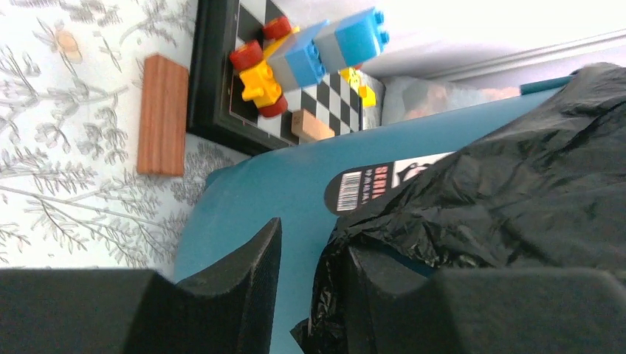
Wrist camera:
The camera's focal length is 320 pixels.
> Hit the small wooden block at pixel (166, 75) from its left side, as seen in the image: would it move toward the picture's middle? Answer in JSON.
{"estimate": "yes"}
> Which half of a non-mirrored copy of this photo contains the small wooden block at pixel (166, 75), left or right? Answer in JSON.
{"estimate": "left"}
